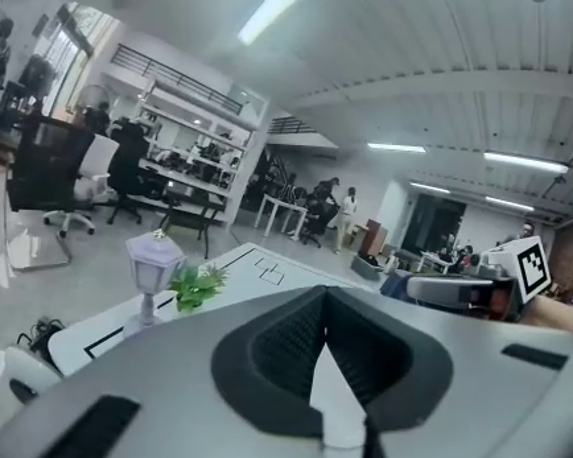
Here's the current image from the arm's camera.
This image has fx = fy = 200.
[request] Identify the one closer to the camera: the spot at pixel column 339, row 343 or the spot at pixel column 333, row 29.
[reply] The spot at pixel column 339, row 343.
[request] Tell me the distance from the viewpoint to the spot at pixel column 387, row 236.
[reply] Approximately 15ft.
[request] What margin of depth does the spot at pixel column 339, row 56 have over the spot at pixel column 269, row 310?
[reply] Approximately 6ft.
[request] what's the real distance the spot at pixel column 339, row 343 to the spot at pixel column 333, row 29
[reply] Approximately 9ft.
